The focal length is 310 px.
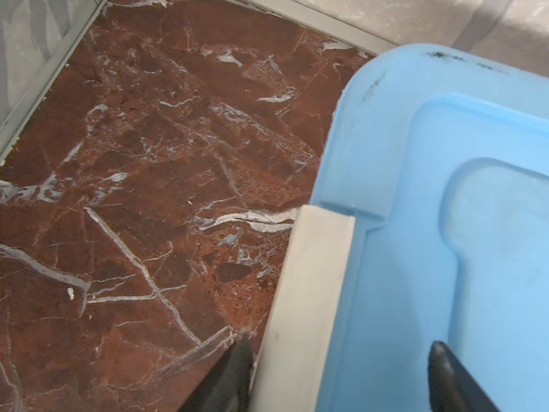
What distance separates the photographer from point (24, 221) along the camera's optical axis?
0.30 meters

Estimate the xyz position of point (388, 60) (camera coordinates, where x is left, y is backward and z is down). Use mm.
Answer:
(-43, -110, -51)

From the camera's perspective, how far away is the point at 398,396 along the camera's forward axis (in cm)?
9.2

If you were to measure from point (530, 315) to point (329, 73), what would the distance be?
270 millimetres

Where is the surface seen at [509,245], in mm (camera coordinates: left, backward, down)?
(-83, -98, 14)

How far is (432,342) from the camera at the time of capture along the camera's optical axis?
95mm

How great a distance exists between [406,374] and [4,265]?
317 mm

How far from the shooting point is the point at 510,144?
105mm

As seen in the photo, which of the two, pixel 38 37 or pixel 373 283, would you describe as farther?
pixel 38 37

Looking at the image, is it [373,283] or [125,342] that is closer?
[373,283]

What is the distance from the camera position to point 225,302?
0.28 m

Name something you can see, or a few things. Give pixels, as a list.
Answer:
- white clip (310,290)

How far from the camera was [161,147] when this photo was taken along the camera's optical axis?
1.003 feet

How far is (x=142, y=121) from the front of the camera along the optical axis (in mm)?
311

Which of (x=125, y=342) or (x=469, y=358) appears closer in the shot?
(x=469, y=358)

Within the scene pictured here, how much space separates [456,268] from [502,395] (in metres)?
0.04

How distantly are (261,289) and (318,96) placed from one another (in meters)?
0.18

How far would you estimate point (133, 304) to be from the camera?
28.5 cm
